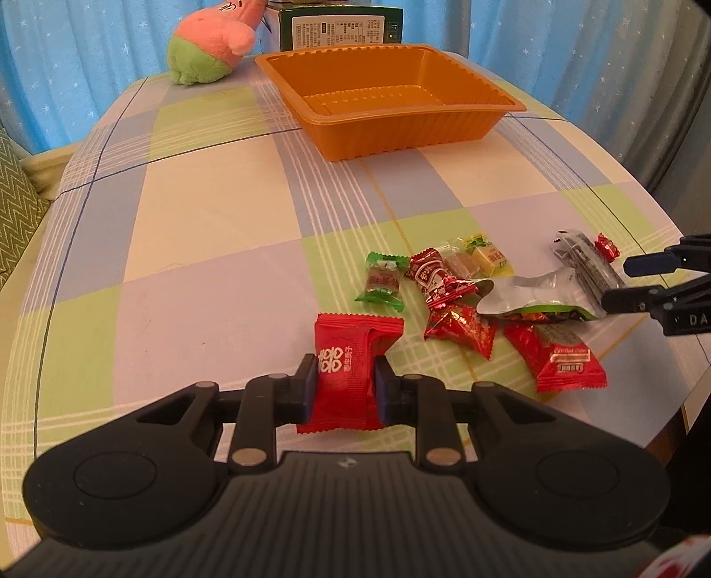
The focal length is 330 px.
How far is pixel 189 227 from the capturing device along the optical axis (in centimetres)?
25.2

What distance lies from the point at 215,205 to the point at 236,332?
128 mm

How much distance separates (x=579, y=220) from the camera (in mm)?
290

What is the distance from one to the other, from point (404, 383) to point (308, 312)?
115mm

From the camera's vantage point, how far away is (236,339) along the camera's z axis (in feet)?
0.642

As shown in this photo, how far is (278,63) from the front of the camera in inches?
13.80

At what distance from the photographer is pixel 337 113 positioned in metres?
0.372

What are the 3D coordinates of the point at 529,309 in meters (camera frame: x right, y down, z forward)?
(0.116, 0.018, 0.189)

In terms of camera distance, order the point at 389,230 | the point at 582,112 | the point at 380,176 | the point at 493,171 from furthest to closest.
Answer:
the point at 582,112 → the point at 493,171 → the point at 380,176 → the point at 389,230

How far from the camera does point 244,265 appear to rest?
231 millimetres

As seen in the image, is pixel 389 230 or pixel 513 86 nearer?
pixel 389 230

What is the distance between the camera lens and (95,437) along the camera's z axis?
5.3 centimetres

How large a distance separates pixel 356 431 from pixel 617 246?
0.327m

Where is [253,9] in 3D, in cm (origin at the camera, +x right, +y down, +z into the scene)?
(-16.7, -48.4, 42.5)

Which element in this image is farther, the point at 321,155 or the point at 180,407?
the point at 321,155

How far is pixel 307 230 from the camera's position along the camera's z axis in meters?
0.254

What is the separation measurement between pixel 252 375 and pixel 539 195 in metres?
0.326

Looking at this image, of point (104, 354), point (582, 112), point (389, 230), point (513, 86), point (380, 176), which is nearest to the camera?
point (104, 354)

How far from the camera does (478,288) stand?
19.9 cm

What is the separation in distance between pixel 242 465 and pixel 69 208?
373 millimetres

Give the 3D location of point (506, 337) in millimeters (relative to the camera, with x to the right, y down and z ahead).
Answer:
(107, 37, 203)

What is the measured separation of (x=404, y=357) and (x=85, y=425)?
212 millimetres

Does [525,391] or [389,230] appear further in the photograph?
[389,230]
